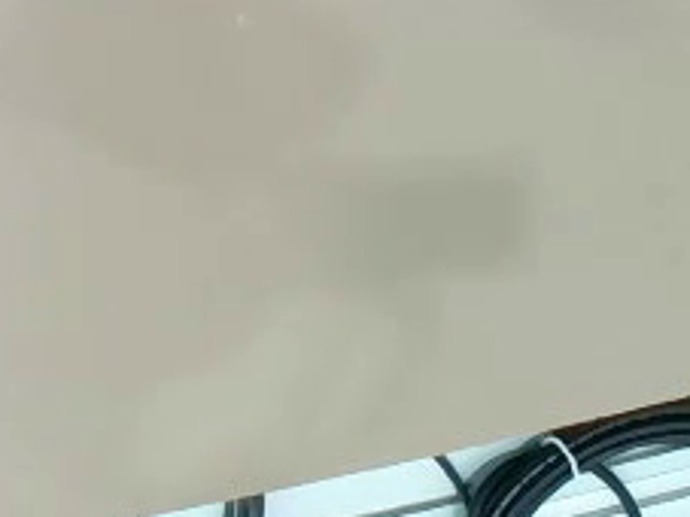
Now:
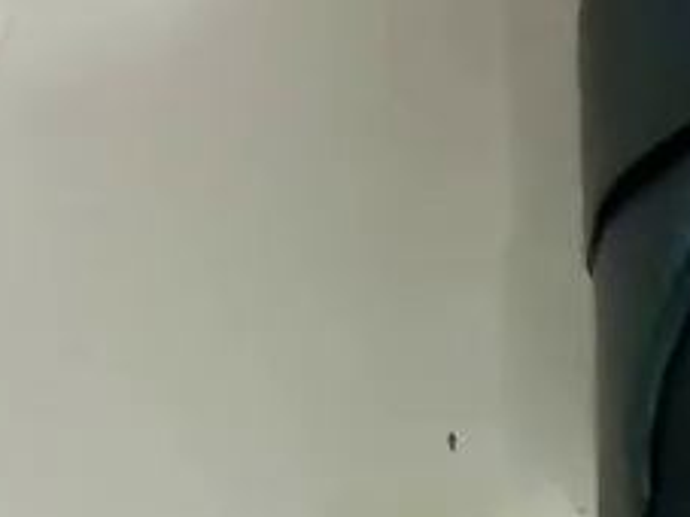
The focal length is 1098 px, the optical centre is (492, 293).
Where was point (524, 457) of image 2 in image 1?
out of view
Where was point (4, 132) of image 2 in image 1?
out of view
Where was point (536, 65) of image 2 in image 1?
out of view
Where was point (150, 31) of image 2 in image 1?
out of view
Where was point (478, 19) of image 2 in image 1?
out of view
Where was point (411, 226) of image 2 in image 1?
out of view
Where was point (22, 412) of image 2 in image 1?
out of view
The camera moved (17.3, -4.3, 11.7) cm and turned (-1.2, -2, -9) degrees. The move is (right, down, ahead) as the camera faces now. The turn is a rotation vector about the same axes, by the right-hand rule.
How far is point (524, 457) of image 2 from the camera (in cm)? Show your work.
Same point in image 1: out of view, so can't triangulate
Estimated depth ≈ 20.3 cm
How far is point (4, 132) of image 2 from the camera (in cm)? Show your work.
Same point in image 1: out of view, so can't triangulate
Estimated depth ≈ 16.6 cm
